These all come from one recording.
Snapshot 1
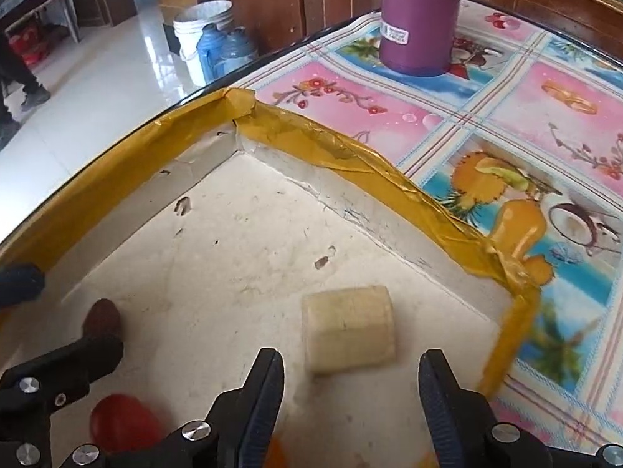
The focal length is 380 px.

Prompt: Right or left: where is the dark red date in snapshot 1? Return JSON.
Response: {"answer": "left"}

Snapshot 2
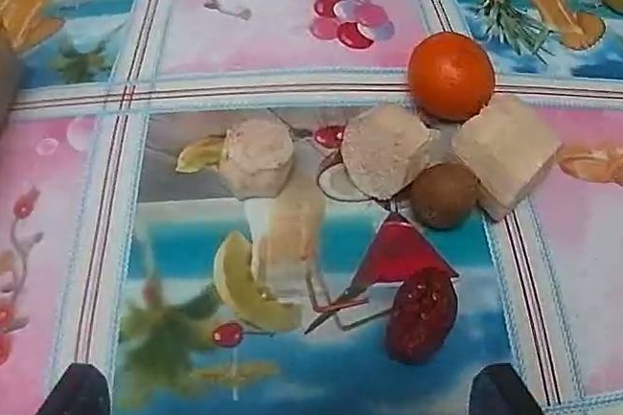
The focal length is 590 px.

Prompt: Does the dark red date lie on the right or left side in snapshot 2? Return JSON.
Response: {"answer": "right"}

